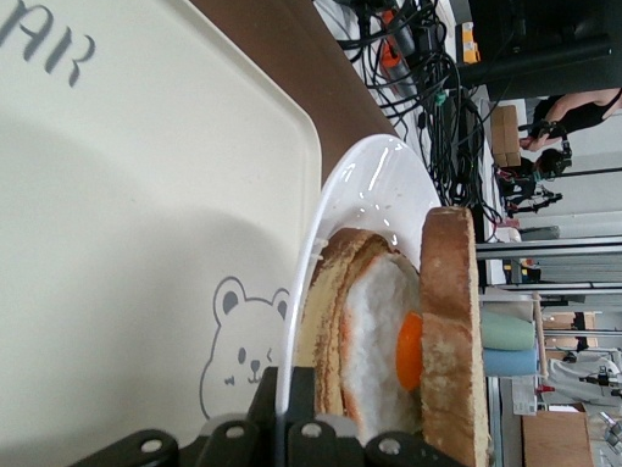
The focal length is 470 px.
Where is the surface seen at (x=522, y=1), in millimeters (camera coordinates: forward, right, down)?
(819, 378, -414)

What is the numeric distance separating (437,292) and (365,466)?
0.241 feet

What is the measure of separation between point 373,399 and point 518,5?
87.6 cm

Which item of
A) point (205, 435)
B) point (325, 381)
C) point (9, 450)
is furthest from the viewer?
point (9, 450)

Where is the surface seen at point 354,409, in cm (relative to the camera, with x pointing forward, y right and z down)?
(17.1, 1.6, 6.3)

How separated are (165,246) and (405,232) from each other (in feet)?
0.430

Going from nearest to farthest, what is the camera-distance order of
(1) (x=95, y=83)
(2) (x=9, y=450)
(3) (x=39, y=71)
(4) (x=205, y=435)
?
(4) (x=205, y=435)
(2) (x=9, y=450)
(3) (x=39, y=71)
(1) (x=95, y=83)

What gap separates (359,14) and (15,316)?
52.9 centimetres

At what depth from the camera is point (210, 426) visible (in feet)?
0.415

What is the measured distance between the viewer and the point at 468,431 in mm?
156

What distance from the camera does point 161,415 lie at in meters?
0.252

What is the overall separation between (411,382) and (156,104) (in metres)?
0.199

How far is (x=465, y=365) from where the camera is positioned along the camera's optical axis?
0.522 ft

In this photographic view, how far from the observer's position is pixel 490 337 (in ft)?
3.336

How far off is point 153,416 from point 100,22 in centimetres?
20.2

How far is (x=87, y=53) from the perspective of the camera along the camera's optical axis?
0.226 meters

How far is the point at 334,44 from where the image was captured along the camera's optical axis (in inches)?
20.72

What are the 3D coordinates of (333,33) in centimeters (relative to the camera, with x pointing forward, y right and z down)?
(53.7, 2.6, -23.2)

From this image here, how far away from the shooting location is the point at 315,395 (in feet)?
0.484

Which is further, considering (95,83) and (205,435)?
(95,83)

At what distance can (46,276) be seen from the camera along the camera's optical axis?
20.0cm

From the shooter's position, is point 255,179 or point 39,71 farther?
point 255,179

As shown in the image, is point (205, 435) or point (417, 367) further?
point (417, 367)
